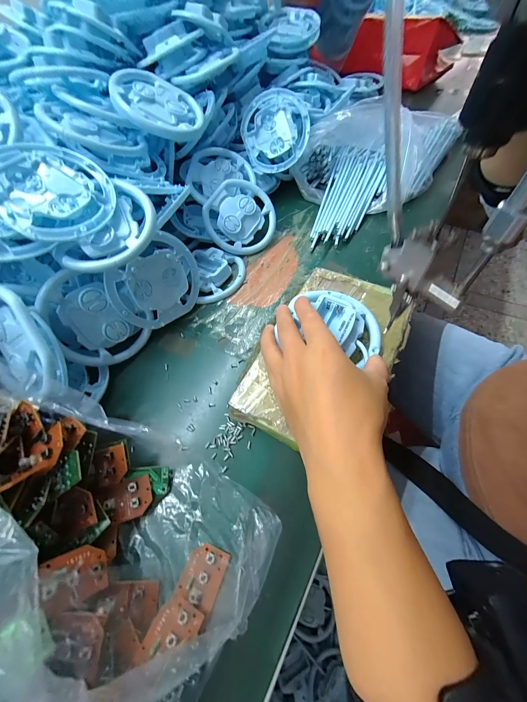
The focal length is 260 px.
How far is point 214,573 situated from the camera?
0.624ft

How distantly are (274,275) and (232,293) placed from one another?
2.55 inches

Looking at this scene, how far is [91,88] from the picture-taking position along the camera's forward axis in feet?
0.994

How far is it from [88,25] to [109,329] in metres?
0.367

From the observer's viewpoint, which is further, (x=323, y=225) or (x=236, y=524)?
(x=323, y=225)

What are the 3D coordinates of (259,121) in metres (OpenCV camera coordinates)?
(-0.007, -0.345, 0.384)

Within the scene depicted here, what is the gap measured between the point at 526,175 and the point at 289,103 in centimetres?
40.6

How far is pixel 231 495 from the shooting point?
214 millimetres

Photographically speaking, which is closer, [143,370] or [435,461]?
[143,370]

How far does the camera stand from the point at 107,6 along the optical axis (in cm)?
31.2

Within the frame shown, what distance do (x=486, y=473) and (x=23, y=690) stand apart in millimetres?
352

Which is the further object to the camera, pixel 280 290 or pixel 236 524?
pixel 280 290

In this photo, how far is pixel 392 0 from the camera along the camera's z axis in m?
0.545

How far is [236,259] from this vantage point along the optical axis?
36.8cm

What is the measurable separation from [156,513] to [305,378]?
0.172 m

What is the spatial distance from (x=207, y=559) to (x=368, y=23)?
100.6 cm

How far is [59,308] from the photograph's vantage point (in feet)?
0.794

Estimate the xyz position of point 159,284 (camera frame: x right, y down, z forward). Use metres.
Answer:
(-0.120, -0.076, 0.294)

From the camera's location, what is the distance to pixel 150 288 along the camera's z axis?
0.287 m

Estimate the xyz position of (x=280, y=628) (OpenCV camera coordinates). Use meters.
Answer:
(0.012, 0.190, 0.175)

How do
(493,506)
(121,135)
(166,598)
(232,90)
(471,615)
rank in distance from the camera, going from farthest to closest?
(232,90) > (121,135) > (493,506) > (166,598) > (471,615)

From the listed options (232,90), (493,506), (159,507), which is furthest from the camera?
(232,90)

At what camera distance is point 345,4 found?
1.728ft
